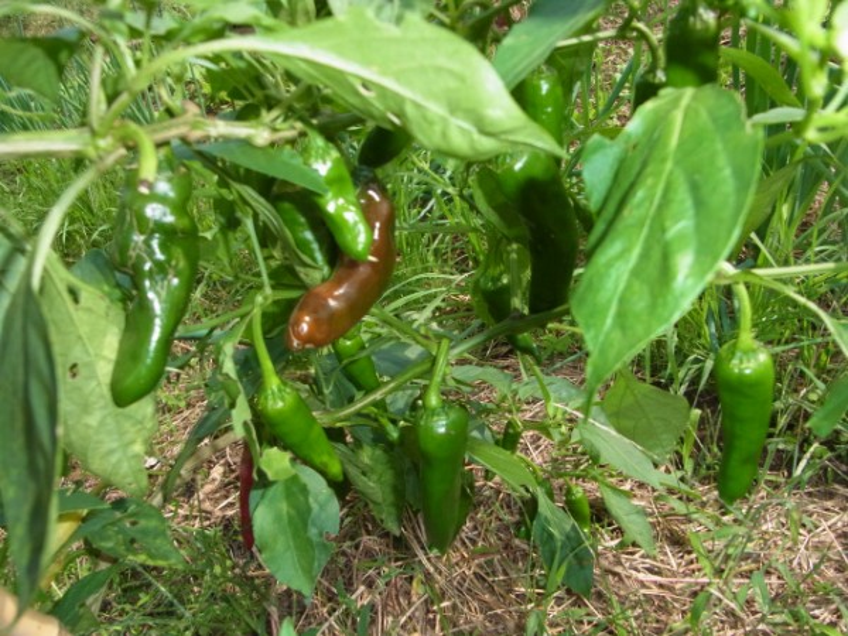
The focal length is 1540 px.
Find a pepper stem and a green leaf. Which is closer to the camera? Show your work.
Pepper stem: pixel (262, 348), depth: about 65.1 cm
Green leaf: pixel (662, 216), depth: about 46.6 cm
Compare the depths: 46.6 < 65.1
Answer: green leaf
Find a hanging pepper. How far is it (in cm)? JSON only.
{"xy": [151, 274], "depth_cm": 56.9}
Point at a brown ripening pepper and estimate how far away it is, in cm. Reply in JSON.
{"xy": [348, 281], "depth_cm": 63.9}
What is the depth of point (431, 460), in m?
0.705
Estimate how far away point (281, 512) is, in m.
0.729
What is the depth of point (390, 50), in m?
0.467
